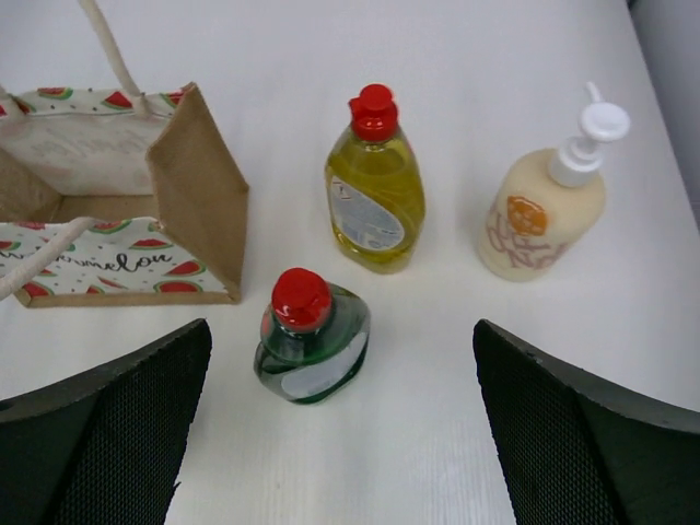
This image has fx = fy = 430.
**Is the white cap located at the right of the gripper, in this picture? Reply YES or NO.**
YES.

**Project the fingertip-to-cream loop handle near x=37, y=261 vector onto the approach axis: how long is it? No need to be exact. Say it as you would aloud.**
Seven centimetres.

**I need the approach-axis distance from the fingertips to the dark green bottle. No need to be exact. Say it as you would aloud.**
Four centimetres.

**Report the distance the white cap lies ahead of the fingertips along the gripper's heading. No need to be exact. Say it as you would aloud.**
Sixteen centimetres.

